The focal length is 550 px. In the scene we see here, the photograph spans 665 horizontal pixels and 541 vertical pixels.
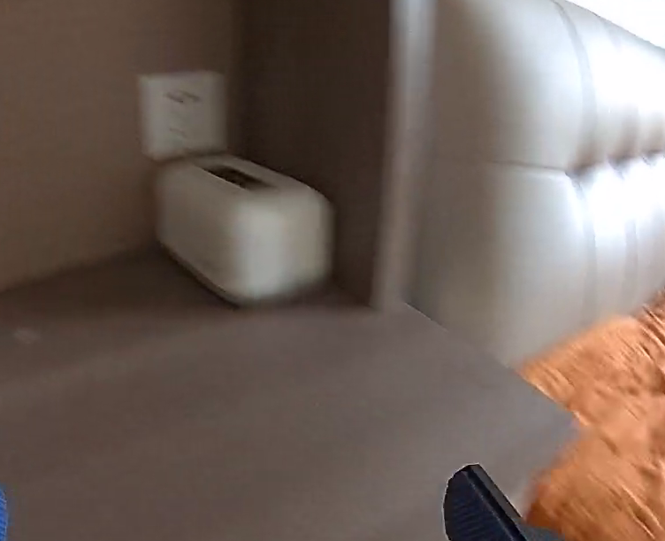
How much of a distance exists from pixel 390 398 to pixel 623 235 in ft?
2.324

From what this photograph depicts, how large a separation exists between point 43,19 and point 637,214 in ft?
3.215

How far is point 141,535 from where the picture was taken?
24.7 centimetres

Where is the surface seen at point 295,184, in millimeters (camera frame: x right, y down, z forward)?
(-31, -76, 479)

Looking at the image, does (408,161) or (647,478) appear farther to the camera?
(647,478)

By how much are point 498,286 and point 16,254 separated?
55.3 centimetres

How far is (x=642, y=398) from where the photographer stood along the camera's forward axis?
2.679ft

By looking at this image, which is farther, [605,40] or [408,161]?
[605,40]

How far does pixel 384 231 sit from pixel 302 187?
8.3 centimetres

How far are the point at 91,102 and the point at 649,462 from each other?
85.3 centimetres

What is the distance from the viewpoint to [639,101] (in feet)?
2.915

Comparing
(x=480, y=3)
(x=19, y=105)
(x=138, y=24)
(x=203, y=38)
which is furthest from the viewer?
(x=480, y=3)

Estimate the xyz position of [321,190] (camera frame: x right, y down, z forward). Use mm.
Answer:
(-9, -73, 497)

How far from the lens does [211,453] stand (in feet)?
1.014

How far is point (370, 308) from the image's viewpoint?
1.580 ft

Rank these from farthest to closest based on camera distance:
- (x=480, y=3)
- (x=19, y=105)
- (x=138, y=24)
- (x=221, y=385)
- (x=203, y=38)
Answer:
(x=480, y=3)
(x=203, y=38)
(x=138, y=24)
(x=19, y=105)
(x=221, y=385)

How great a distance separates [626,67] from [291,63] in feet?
2.327

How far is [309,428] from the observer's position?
13.34 inches

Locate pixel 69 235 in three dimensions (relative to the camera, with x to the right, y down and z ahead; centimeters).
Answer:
(-26.0, -3.9, 49.9)

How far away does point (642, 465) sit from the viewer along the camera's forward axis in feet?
2.208

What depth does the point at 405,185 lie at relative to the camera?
44.4 centimetres

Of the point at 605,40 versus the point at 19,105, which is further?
the point at 605,40

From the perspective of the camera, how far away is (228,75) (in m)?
0.548
